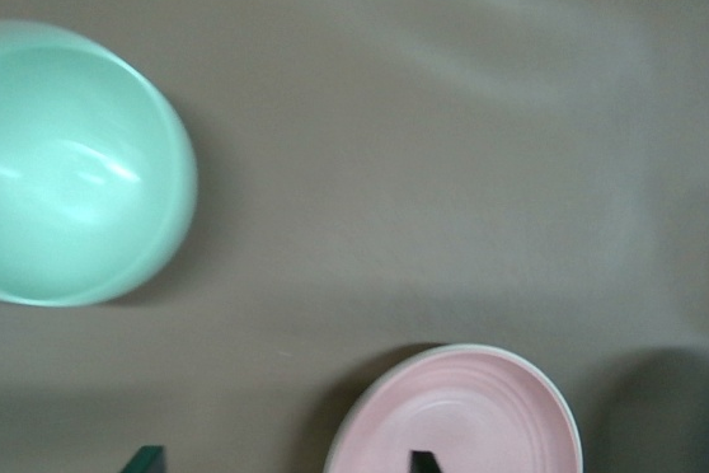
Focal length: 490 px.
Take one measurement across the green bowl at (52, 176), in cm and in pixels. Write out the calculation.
Real size ≈ 14.0 cm
Opposite edges: (52, 27), (52, 305)
Size in the image = 305 - 27 = 278 px
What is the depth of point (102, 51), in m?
0.245
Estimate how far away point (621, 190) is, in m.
0.387
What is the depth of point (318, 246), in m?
0.327
